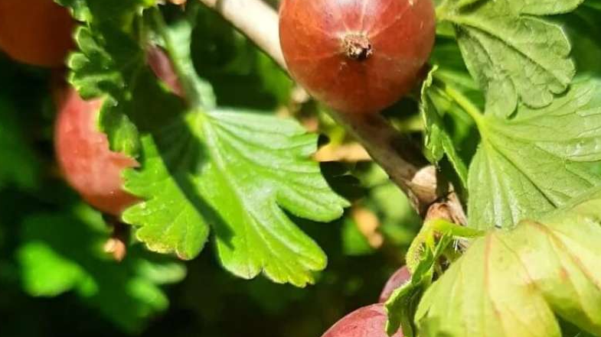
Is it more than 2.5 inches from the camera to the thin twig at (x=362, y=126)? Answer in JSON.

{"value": true}

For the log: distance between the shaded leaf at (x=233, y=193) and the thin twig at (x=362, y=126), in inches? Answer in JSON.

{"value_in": 0.7}

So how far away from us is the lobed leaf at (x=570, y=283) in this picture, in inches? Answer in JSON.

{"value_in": 4.7}

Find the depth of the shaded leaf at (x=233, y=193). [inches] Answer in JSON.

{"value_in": 6.4}

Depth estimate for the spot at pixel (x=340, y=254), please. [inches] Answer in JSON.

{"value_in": 7.4}

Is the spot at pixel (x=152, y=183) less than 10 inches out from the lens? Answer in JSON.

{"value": true}

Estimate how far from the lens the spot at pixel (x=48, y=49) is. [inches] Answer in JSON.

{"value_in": 6.5}

